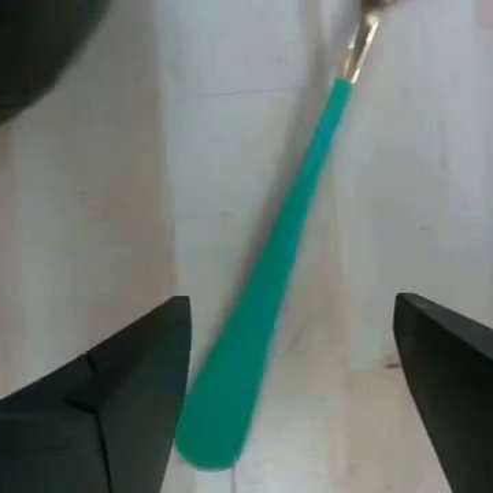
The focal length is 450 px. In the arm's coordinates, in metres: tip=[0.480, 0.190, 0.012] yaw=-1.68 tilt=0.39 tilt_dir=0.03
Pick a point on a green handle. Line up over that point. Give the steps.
Green handle: pixel (222, 399)
Spot straight below the gripper: (301, 314)
Error right in the picture: about -0.022 m
Error up in the picture: about -0.022 m
Picture right, in the arm's axes = (cos(yaw), sin(yaw)) = (cos(-1.68), sin(-1.68)) = (-0.109, -0.994)
Picture up, in the arm's axes = (-sin(yaw), cos(yaw)) = (0.994, -0.109)
Move = error right * picture right + error up * picture up = -0.022 * (-0.109, -0.994) + (-0.022) * (0.994, -0.109) = (-0.019, 0.024) m
New position = tip + move = (0.480, 0.190) + (-0.019, 0.024) = (0.461, 0.214) m
Distance to move = sqrt((-0.019)^2 + 0.024^2) = 0.031 m
Already lined up (within 0.02 m)? 0.031 >= 0.02, so no
